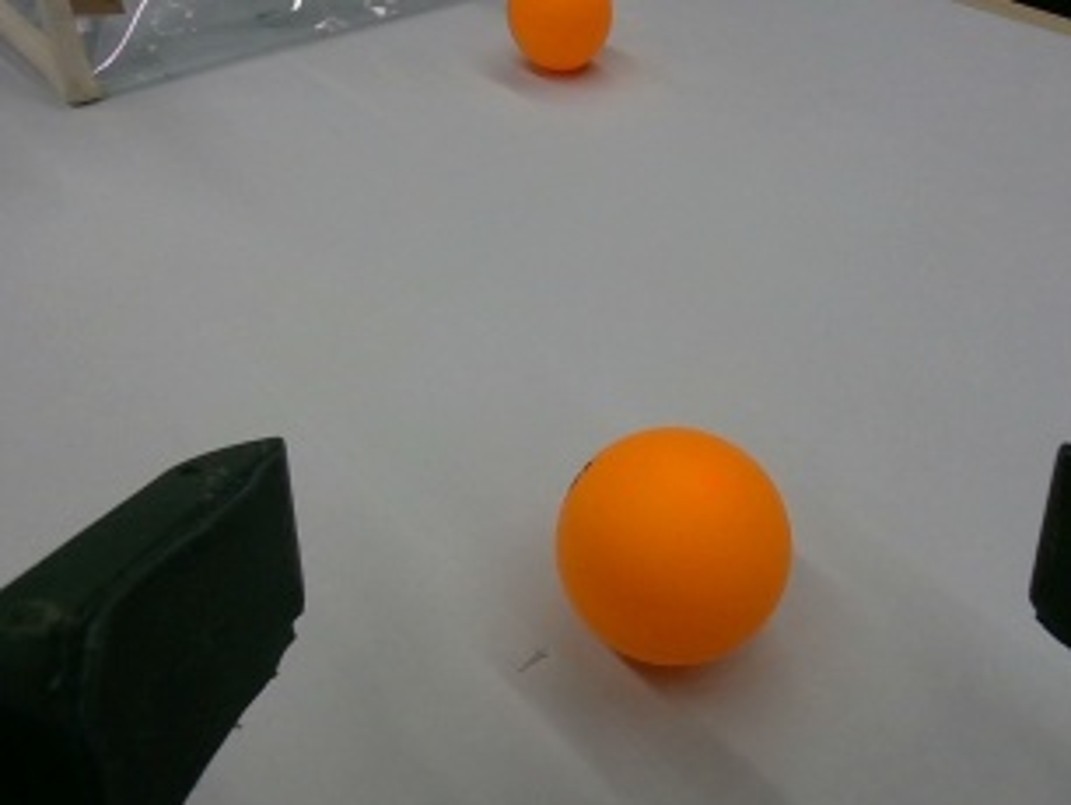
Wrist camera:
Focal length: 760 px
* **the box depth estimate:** 25.8 cm.
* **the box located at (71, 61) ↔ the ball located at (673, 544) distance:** 27.8 cm.
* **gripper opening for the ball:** 3.8 cm.
